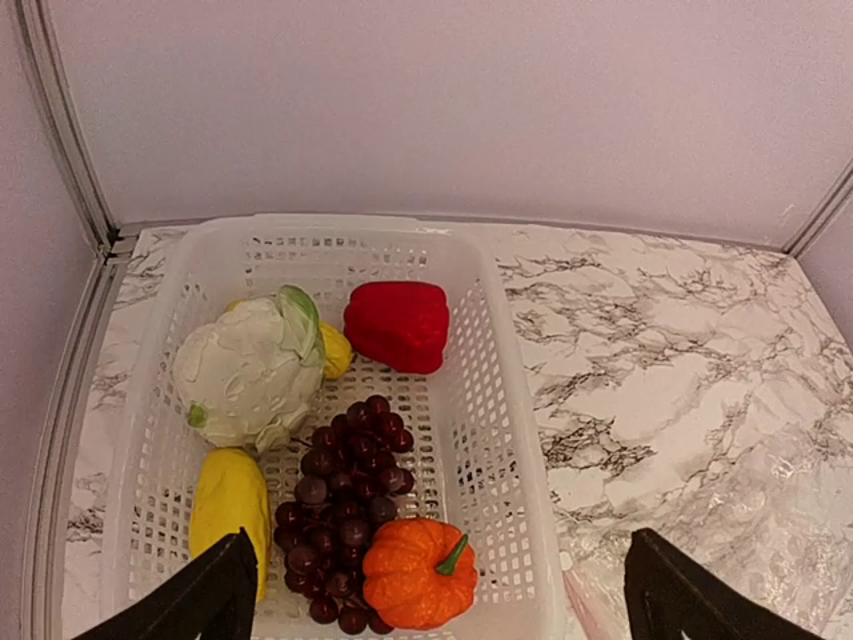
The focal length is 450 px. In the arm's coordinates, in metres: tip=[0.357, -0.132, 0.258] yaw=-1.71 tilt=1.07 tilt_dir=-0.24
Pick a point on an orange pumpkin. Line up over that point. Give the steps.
Orange pumpkin: at (417, 574)
Spot straight below the gripper: (388, 594)
Offset right in the picture ≈ 0.018 m
Offset up in the picture ≈ 0.013 m
Picture right, in the arm's axes = (cos(yaw), sin(yaw)) = (cos(-1.71), sin(-1.71)) = (-0.139, -0.990)
Picture up, in the arm's axes = (-sin(yaw), cos(yaw)) = (0.990, -0.139)
Move = offset right · picture right + offset up · picture up = 0.018 · (-0.139, -0.990) + 0.013 · (0.990, -0.139) = (0.010, -0.020) m
Target = tip + move = (0.357, -0.132) + (0.010, -0.020) = (0.367, -0.152) m
Distance to move = √(0.010² + (-0.020)²) = 0.022 m
Lined up to begin with (within 0.02 m)? 0.022 ≥ 0.02, so no
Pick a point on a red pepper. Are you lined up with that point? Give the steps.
Red pepper: at (397, 324)
Spot straight below the gripper: (388, 594)
Offset right in the picture ≈ 0.001 m
Offset up in the picture ≈ 0.205 m
Picture right, in the arm's axes = (cos(yaw), sin(yaw)) = (cos(-1.71), sin(-1.71)) = (-0.139, -0.990)
Picture up, in the arm's axes = (-sin(yaw), cos(yaw)) = (0.990, -0.139)
Move = offset right · picture right + offset up · picture up = 0.001 · (-0.139, -0.990) + 0.205 · (0.990, -0.139) = (0.203, -0.029) m
Target = tip + move = (0.357, -0.132) + (0.203, -0.029) = (0.560, -0.161) m
Distance to move = √(0.203² + (-0.029)²) = 0.205 m
Lined up (within 0.02 m)? 0.205 ≥ 0.02, so no
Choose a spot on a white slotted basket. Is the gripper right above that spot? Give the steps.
White slotted basket: at (513, 440)
Spot straight below the gripper: (388, 594)
Offset right in the picture ≈ 0.077 m
Offset up in the picture ≈ 0.096 m
Picture right, in the arm's axes = (cos(yaw), sin(yaw)) = (cos(-1.71), sin(-1.71)) = (-0.139, -0.990)
Picture up, in the arm's axes = (-sin(yaw), cos(yaw)) = (0.990, -0.139)
Move = offset right · picture right + offset up · picture up = 0.077 · (-0.139, -0.990) + 0.096 · (0.990, -0.139) = (0.084, -0.090) m
Target = tip + move = (0.357, -0.132) + (0.084, -0.090) = (0.441, -0.222) m
Distance to move = √(0.084² + (-0.090)²) = 0.123 m
Lined up (within 0.02 m)? 0.123 ≥ 0.02, so no
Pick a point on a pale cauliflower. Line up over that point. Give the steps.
Pale cauliflower: at (248, 370)
Spot straight below the gripper: (388, 594)
Offset right in the picture ≈ -0.098 m
Offset up in the picture ≈ 0.130 m
Picture right, in the arm's axes = (cos(yaw), sin(yaw)) = (cos(-1.71), sin(-1.71)) = (-0.139, -0.990)
Picture up, in the arm's axes = (-sin(yaw), cos(yaw)) = (0.990, -0.139)
Move = offset right · picture right + offset up · picture up = -0.098 · (-0.139, -0.990) + 0.130 · (0.990, -0.139) = (0.142, 0.079) m
Target = tip + move = (0.357, -0.132) + (0.142, 0.079) = (0.499, -0.053) m
Distance to move = √(0.142² + 0.079²) = 0.162 m
Lined up to begin with (within 0.02 m)? 0.162 ≥ 0.02, so no
